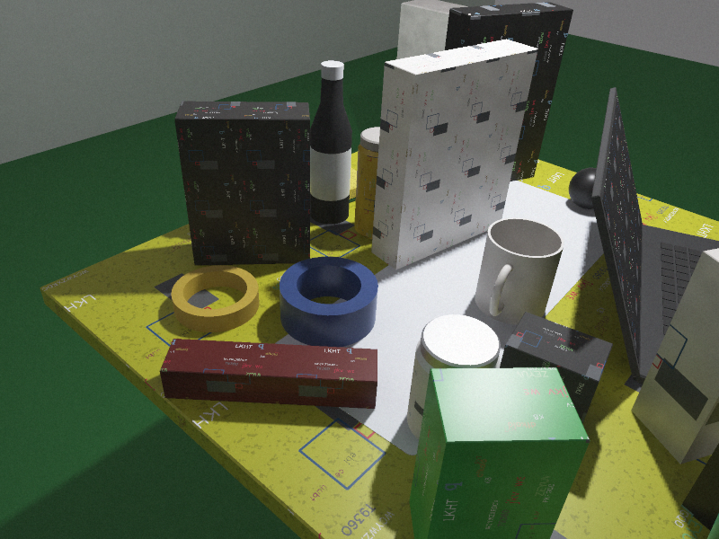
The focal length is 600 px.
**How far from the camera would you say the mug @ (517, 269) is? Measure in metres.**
About 0.688 m from the camera.

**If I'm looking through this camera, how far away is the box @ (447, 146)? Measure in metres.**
Roughly 0.756 m from the viewpoint.

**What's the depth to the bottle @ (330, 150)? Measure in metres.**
It's 0.839 m away.

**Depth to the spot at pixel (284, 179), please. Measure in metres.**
About 0.743 m from the camera.

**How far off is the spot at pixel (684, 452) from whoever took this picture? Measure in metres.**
Around 0.565 m.

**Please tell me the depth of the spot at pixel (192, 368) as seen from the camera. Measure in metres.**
Roughly 0.591 m from the viewpoint.

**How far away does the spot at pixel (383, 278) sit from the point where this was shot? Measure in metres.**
Approximately 0.799 m.

